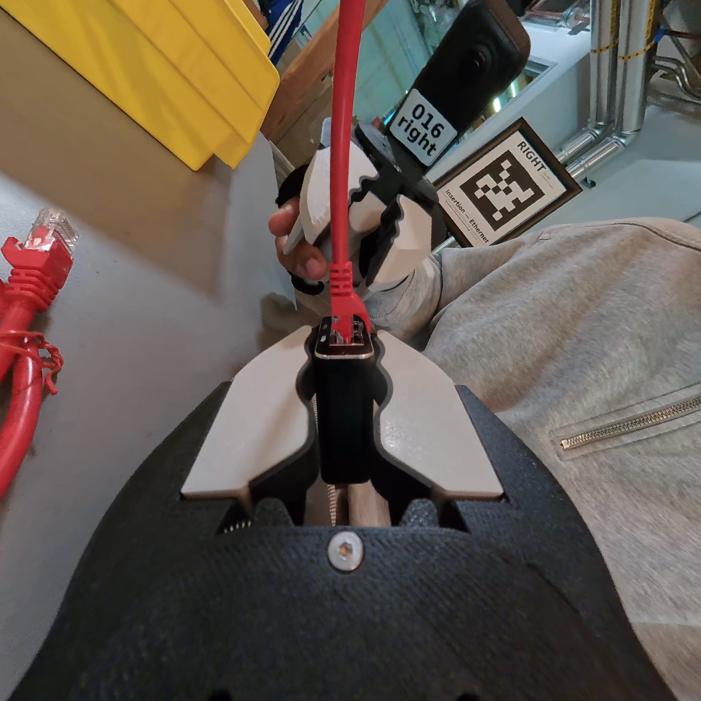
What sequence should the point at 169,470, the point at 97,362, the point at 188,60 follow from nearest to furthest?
the point at 169,470 < the point at 97,362 < the point at 188,60

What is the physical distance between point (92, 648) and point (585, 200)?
11.052 feet

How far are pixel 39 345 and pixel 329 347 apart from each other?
0.313 feet

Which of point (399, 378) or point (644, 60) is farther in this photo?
point (644, 60)

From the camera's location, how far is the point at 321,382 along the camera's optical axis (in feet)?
0.336

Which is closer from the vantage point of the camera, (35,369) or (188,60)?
(35,369)

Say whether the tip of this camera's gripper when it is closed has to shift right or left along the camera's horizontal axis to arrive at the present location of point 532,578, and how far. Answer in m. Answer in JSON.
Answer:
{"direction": "right", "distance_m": 0.030}

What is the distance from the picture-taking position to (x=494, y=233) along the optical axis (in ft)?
2.477

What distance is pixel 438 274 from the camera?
0.402 m

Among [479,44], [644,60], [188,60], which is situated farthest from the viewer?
[644,60]

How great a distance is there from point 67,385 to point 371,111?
6.250 meters

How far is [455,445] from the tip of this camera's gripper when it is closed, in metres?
0.084

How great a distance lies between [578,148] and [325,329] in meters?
3.462

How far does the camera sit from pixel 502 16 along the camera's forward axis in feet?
0.491

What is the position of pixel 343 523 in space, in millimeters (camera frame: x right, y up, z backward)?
(-5, -130, -221)

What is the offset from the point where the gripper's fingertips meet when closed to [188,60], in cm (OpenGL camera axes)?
(-10.6, 18.2, -5.0)

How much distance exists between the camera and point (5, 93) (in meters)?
0.143

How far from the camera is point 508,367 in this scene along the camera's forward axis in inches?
11.08

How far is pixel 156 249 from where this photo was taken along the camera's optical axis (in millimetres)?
169

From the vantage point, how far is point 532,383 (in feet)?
0.882

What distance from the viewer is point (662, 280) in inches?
9.72

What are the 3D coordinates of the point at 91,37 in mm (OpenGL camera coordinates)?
(-160, 194, -182)

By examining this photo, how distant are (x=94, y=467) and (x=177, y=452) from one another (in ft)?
0.165

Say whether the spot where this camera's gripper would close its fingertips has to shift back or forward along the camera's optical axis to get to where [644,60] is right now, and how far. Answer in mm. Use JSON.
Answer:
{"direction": "forward", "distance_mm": 1725}

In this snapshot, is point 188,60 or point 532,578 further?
point 188,60

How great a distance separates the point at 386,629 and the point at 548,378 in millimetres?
279

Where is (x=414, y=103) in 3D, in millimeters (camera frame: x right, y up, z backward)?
(42, 160, -191)
